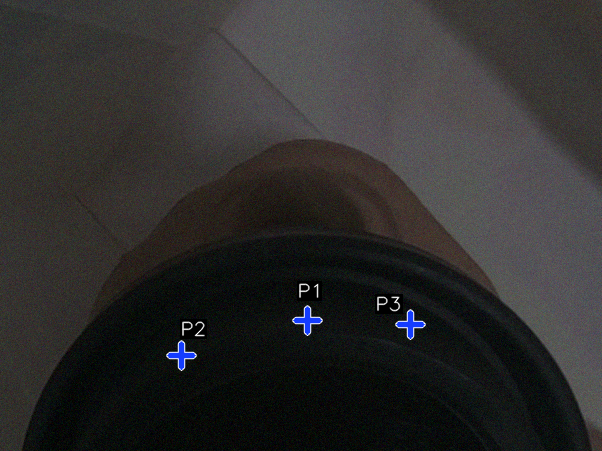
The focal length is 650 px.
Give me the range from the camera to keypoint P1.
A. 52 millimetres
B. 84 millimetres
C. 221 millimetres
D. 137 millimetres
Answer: B. 84 millimetres
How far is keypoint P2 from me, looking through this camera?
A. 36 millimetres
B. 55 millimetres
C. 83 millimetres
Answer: C. 83 millimetres
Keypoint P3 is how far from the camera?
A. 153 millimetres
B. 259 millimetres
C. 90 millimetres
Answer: C. 90 millimetres
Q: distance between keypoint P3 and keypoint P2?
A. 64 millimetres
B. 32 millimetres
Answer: B. 32 millimetres
